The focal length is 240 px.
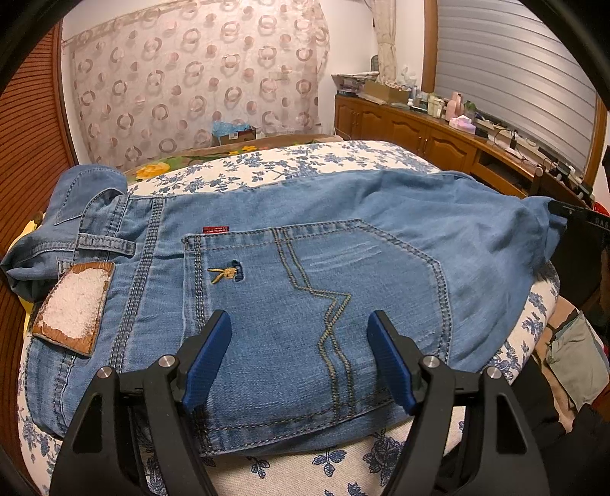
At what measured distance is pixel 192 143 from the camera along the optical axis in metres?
1.65

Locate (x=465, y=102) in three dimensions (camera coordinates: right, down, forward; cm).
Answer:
(110.8, -102.0, 101.1)

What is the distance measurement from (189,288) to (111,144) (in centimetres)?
211.3

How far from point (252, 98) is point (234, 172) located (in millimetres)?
1778

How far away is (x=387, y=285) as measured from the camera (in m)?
0.13

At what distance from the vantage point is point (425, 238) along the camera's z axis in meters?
0.16

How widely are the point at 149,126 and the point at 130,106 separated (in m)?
0.26

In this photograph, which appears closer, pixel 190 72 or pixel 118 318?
pixel 118 318

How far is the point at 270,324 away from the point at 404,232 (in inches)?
4.84

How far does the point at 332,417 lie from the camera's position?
3.37 inches

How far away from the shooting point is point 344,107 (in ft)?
5.94

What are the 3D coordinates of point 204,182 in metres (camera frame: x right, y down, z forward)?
(-0.133, -0.106, 0.305)

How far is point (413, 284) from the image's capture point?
13.1cm

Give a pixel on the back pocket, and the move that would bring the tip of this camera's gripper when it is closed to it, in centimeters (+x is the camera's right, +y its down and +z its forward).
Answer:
[317, 317], offset (1.0, -0.4, -1.3)

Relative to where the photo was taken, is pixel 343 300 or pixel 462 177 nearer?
pixel 343 300

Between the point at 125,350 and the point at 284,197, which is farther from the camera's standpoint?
the point at 284,197

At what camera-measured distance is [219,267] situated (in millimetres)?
143

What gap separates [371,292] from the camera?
0.423ft

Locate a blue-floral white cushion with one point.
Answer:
[289,159]
